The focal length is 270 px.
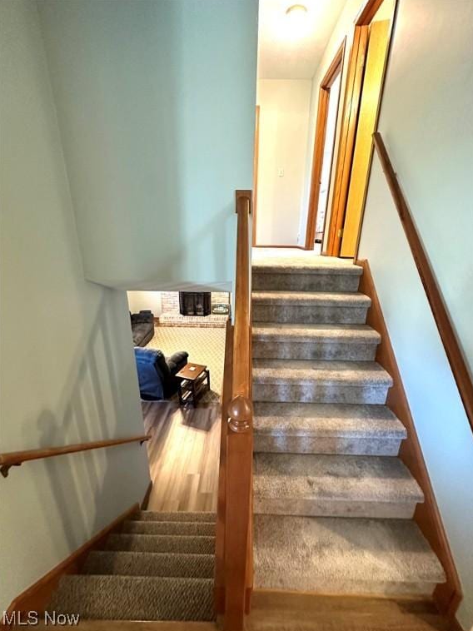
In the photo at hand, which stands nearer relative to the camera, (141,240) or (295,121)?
(141,240)

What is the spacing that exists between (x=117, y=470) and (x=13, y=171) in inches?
82.7

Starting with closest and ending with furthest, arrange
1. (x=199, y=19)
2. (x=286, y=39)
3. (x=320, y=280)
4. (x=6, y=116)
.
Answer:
(x=6, y=116) < (x=199, y=19) < (x=320, y=280) < (x=286, y=39)

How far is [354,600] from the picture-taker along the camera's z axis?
118cm

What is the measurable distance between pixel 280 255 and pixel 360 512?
244cm

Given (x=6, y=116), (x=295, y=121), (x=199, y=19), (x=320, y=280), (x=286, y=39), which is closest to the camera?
(x=6, y=116)

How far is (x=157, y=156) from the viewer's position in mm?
1501

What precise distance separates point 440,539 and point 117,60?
9.10 feet

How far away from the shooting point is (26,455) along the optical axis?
41.9 inches

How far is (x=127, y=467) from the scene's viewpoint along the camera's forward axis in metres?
2.31

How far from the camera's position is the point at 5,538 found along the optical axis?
1.01 metres

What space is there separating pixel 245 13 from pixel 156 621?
269 centimetres

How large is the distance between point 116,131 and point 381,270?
187cm

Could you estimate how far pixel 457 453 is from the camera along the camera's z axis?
1.14 metres

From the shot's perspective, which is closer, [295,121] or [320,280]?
[320,280]

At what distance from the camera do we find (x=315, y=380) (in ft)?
5.43

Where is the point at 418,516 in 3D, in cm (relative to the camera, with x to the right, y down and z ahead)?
(93, 103, 135)

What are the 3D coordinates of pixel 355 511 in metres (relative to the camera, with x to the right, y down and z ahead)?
(0.62, 1.01, 1.36)

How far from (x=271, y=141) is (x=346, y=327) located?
11.0 feet

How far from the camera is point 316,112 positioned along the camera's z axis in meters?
3.42

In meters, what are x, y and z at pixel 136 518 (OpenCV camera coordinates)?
(-0.87, 1.78, 2.34)

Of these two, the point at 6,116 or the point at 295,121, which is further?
the point at 295,121

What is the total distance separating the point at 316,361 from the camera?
1843mm
